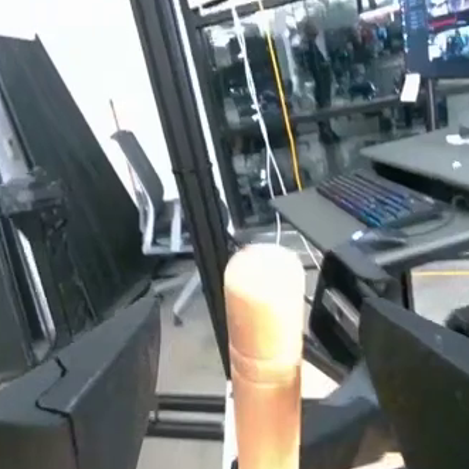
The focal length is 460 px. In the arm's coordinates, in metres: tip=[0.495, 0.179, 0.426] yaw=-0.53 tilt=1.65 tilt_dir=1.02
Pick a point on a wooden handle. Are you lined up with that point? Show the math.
Wooden handle: pixel (265, 272)
Spot straight below the gripper: (286, 380)
Gap right in the picture: about 0.001 m
Gap up in the picture: about -0.008 m (measured parallel to the ground, though from here the point appears above the landing spot)
Picture right, in the arm's axes = (cos(yaw), sin(yaw)) = (cos(-0.53), sin(-0.53)) = (0.863, -0.506)
Picture up, in the arm's axes = (-sin(yaw), cos(yaw)) = (0.506, 0.863)
Move = gap right * picture right + gap up * picture up = 0.001 * (0.863, -0.506) + (-0.008) * (0.506, 0.863) = (-0.003, -0.007) m
Target = tip + move = (0.495, 0.179) + (-0.003, -0.007) = (0.492, 0.172) m
Length of the move = sqrt((-0.003)^2 + (-0.007)^2) = 0.008 m
Lined up (within 0.02 m)? 0.008 < 0.02, so yes
